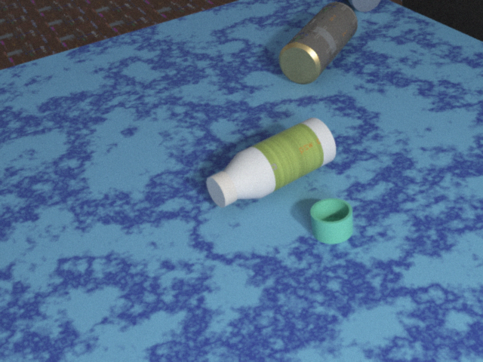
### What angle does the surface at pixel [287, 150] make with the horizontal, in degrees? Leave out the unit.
40

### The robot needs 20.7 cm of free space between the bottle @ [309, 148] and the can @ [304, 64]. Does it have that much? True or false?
false

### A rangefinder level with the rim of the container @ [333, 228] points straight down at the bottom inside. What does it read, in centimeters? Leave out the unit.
1.9

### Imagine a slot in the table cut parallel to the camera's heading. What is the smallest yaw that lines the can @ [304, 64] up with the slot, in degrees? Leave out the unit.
32

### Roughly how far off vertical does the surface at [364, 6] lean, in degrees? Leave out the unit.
0

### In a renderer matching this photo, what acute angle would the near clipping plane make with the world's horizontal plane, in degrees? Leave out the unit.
56

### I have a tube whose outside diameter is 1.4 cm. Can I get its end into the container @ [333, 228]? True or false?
true

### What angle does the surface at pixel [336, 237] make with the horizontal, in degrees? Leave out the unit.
89

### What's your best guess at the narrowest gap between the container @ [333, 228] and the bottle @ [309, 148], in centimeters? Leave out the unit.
4.9

